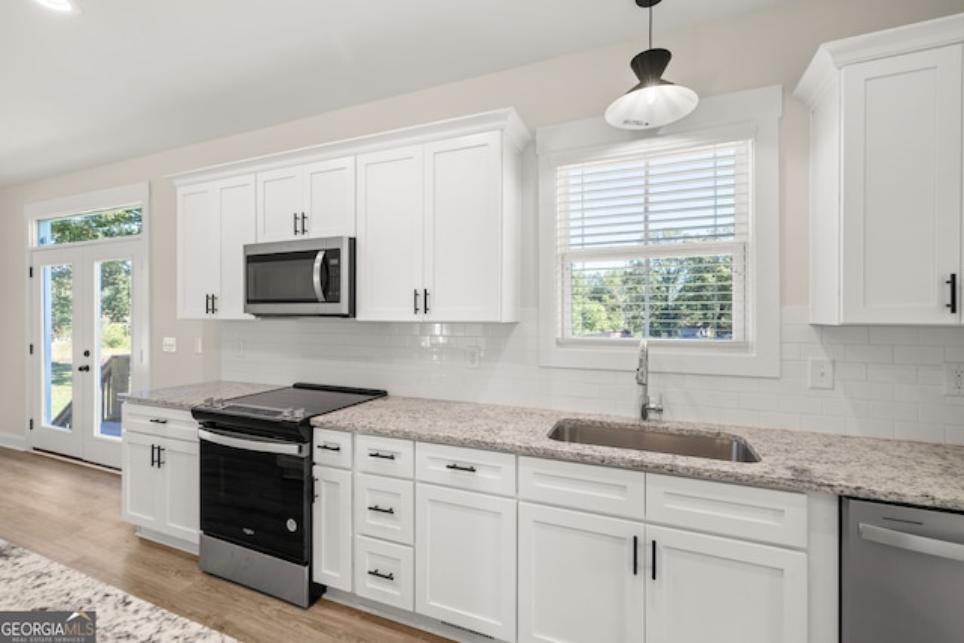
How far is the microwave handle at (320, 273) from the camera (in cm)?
252.9
